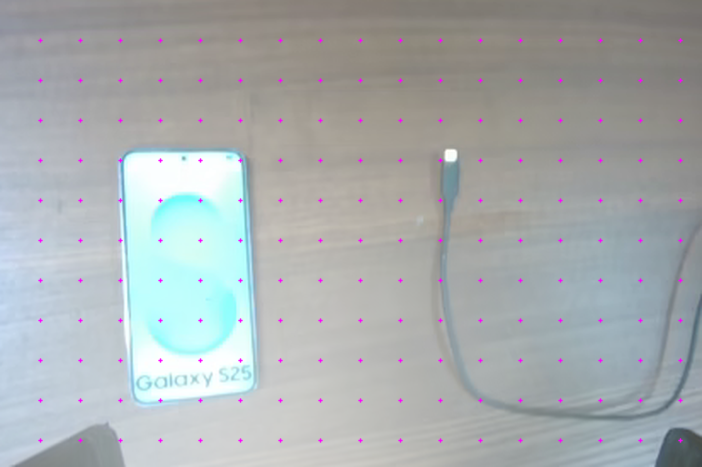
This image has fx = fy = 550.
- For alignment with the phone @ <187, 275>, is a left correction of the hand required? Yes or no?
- Yes.
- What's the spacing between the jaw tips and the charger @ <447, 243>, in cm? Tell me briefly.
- Estimated at 28.7 cm.
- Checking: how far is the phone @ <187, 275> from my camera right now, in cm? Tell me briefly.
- It's about 31.9 cm away.
